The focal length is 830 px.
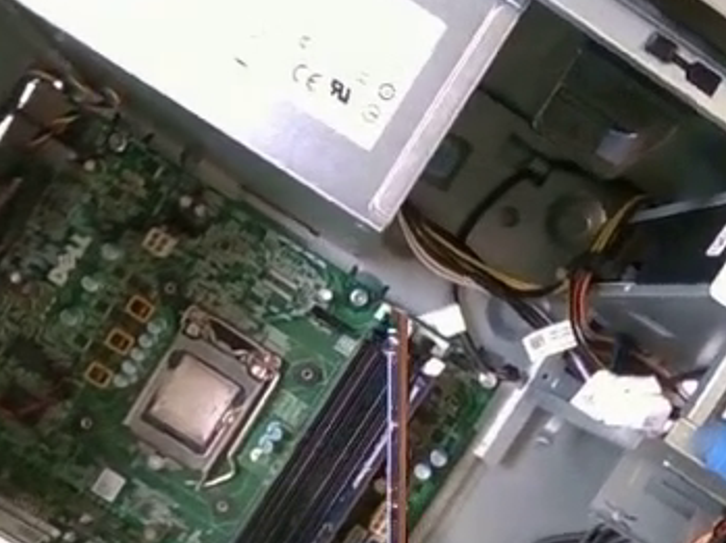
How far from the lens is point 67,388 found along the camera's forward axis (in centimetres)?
37.6

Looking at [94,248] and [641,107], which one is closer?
[641,107]

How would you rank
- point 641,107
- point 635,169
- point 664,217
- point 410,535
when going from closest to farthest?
point 641,107 < point 664,217 < point 635,169 < point 410,535

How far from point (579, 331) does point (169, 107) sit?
0.655ft

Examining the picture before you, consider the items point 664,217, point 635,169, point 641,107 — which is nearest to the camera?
point 641,107

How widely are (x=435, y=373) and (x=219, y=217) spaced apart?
12.2 centimetres

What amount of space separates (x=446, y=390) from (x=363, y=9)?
0.648ft

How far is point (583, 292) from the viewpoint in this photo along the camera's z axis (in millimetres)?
353

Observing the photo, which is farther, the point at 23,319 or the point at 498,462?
the point at 498,462

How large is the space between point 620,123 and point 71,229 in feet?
0.809

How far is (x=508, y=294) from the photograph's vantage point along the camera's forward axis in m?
0.389

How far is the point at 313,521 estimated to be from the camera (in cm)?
37.5

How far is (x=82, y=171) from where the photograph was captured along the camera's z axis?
1.242ft

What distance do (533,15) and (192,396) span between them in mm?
220

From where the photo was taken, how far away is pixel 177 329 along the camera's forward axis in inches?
14.91

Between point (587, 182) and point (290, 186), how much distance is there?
188 mm

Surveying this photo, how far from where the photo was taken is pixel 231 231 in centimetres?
38.3

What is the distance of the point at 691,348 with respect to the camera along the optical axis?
1.066 ft

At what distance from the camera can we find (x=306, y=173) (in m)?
0.243

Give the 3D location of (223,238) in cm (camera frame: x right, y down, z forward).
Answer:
(-6.5, -1.5, 38.3)

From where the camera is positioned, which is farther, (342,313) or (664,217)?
(342,313)

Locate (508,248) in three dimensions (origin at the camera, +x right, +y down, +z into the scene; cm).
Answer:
(7.0, -1.0, 40.1)

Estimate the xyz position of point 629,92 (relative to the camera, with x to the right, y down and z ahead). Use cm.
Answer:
(7.8, -5.2, 25.0)
